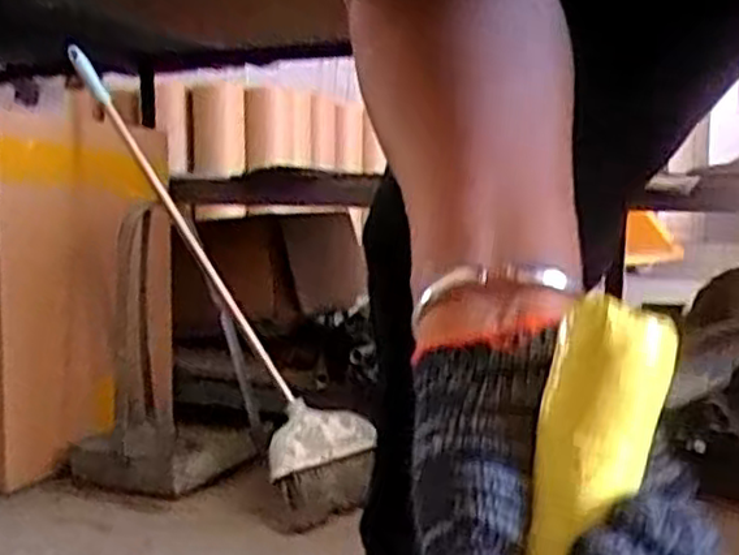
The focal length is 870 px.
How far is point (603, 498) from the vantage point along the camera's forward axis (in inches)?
9.84

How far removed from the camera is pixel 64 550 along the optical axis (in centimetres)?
111.9

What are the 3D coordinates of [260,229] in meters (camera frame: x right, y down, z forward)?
(-0.221, -0.097, 1.780)

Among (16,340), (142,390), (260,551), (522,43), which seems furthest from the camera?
(142,390)

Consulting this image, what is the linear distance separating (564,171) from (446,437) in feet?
0.43

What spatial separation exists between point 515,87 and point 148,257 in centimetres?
122.3

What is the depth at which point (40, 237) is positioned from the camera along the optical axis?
1365mm

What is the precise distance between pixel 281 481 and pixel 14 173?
62.4 centimetres

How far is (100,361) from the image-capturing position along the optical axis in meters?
1.46

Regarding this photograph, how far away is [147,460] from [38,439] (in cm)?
17.5

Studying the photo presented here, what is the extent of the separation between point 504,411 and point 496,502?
29 millimetres

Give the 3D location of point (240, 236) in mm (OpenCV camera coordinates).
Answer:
(-258, -82, 1745)

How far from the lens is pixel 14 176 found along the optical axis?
4.420ft

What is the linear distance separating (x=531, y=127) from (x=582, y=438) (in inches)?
5.66

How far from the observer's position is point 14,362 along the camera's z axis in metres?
1.30

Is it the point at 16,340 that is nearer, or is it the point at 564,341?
the point at 564,341

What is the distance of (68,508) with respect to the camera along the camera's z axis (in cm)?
123.6

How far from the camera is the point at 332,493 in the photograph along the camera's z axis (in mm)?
1237

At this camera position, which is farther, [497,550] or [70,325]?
[70,325]

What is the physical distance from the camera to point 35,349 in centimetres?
134.0

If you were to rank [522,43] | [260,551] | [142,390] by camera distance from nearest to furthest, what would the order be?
[522,43]
[260,551]
[142,390]

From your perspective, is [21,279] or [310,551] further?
[21,279]

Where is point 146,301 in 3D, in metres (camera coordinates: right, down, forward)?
(-0.380, 0.041, 1.491)
